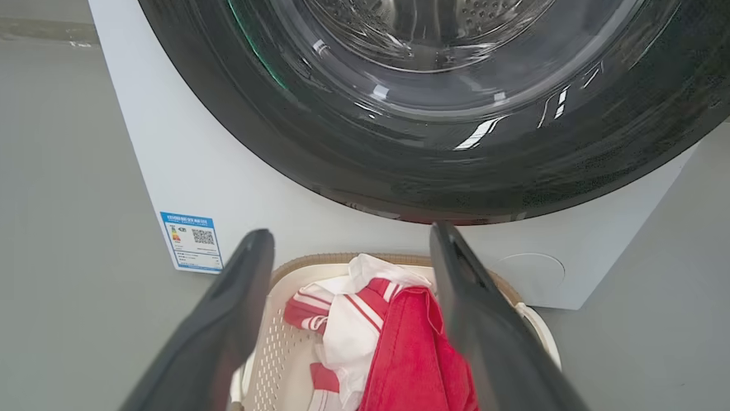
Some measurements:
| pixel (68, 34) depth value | 997 mm |
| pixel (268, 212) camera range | 475 mm |
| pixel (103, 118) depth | 832 mm |
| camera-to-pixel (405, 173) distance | 376 mm |
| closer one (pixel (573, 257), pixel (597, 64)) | pixel (597, 64) |
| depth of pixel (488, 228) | 472 mm |
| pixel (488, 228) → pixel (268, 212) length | 258 mm |
